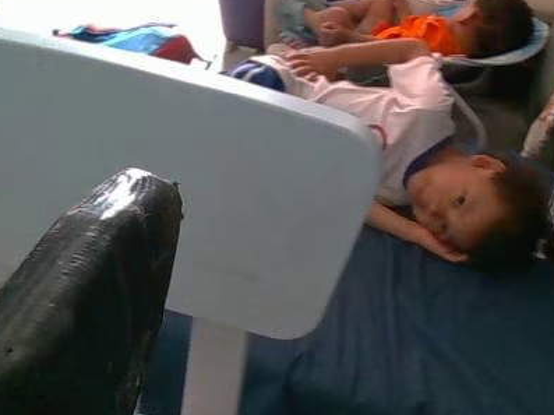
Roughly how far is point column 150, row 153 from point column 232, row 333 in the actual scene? roughly 16.0 cm
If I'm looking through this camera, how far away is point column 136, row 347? roughly 8.4 cm
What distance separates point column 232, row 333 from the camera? roughly 44.9 cm
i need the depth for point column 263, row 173 roughly 35.7 cm
